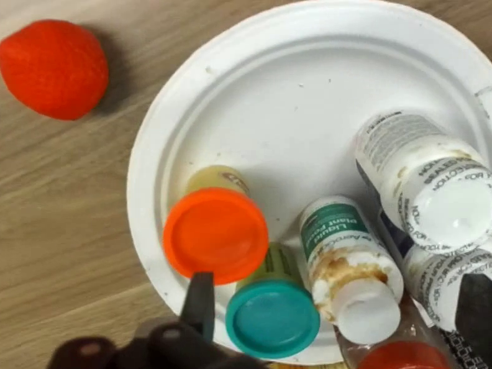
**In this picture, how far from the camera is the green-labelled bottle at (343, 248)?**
21.5 centimeters

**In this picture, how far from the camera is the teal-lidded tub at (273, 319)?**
23.6 centimeters

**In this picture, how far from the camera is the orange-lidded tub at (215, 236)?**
21.7 centimeters

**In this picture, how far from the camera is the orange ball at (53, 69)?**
19.1 centimeters

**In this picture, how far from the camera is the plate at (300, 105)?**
24.2 centimeters

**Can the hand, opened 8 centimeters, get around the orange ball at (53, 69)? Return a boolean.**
True

